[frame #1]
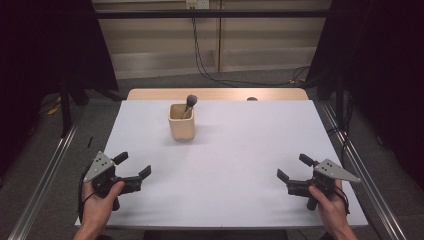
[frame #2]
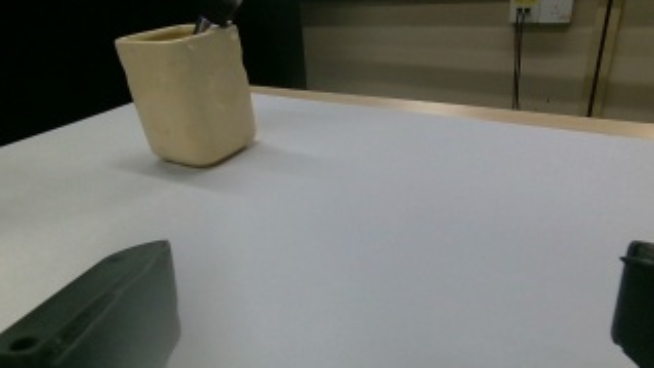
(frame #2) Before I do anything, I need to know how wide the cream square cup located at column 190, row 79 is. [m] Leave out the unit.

0.100

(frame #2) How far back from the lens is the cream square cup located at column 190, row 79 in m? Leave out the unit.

0.355

